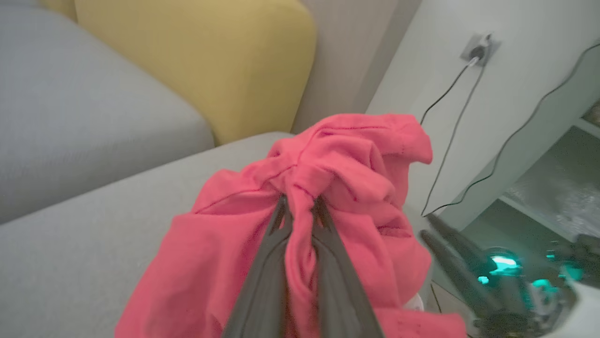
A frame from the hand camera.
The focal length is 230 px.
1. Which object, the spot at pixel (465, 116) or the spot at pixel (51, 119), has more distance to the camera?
spot at pixel (465, 116)
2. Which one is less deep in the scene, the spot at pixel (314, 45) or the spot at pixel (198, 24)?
spot at pixel (198, 24)
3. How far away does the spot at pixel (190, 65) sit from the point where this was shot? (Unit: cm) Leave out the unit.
69.3
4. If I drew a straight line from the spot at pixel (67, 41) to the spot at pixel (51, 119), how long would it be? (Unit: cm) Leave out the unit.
52.5
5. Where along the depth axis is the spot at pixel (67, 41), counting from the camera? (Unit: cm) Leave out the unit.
71.1
